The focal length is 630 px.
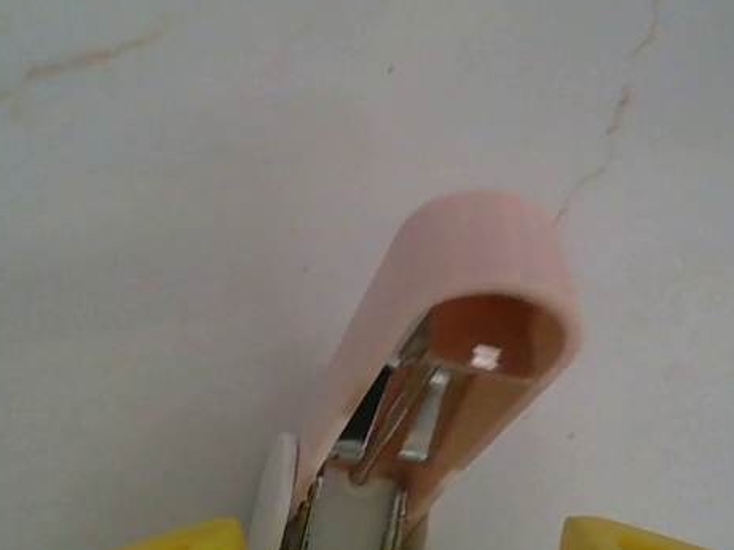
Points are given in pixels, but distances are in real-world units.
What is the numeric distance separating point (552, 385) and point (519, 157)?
0.189 feet

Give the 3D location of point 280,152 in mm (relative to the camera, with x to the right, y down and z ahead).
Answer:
(-19, -27, 140)

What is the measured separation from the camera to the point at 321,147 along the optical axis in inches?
5.64

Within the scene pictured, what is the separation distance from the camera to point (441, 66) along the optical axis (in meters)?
0.159

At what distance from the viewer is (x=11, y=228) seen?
0.120 m

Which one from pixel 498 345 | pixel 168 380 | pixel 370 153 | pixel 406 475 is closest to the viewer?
pixel 498 345

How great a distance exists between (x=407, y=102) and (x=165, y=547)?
0.112 m

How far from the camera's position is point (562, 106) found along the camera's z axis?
16.7 cm

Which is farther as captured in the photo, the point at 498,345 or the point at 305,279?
the point at 305,279

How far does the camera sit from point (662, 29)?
0.612 ft

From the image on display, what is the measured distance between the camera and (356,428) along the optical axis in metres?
0.089

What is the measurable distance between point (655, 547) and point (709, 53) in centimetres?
16.7

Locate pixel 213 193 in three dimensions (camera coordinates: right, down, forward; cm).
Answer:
(-3.2, -1.7, 13.3)

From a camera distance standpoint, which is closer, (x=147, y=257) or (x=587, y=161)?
(x=147, y=257)

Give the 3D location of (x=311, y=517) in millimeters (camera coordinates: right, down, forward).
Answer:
(-9, 39, 99)

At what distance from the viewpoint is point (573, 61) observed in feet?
0.567

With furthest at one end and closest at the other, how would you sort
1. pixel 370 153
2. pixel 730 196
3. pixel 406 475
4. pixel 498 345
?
pixel 730 196
pixel 370 153
pixel 406 475
pixel 498 345

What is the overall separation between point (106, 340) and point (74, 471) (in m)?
0.024

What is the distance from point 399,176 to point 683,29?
4.35 inches

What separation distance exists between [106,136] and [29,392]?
5.3 cm

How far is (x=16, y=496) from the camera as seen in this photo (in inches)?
4.24

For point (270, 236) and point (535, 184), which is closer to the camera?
point (270, 236)

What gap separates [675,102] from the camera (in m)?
0.180
